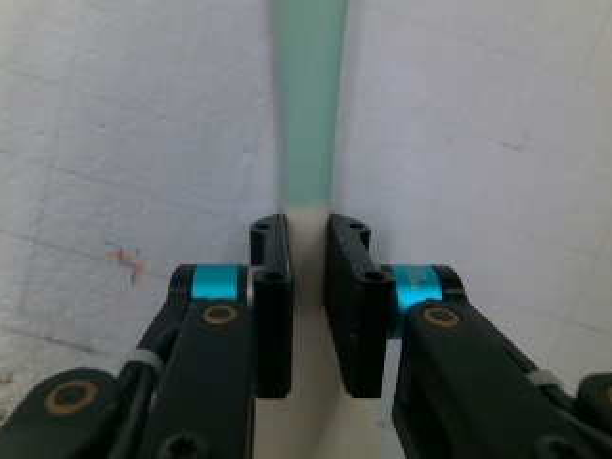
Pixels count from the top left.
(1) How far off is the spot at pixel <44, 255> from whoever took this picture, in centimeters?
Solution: 10.0 centimeters.
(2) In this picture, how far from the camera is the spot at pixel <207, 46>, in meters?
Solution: 0.096 meters.
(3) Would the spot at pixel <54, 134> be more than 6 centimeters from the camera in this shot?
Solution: Yes.
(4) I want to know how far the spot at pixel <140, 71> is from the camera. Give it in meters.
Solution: 0.095 meters.
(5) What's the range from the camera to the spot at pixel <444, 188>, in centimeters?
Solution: 11.0 centimeters.
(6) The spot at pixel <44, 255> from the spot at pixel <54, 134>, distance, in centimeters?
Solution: 3.1 centimeters.
